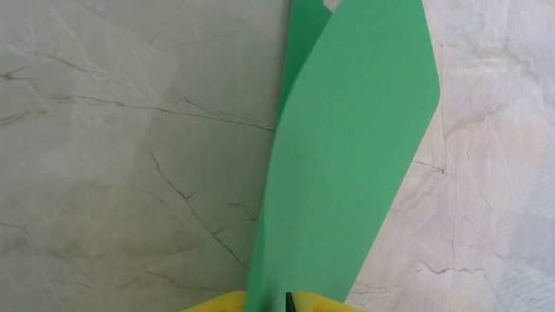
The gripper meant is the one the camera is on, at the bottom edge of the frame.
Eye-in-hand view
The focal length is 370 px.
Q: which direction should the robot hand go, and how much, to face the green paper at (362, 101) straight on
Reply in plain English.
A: Approximately 3.4cm to the right and 3.6cm up.
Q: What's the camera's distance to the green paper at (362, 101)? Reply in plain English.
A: The depth is 13.5cm.
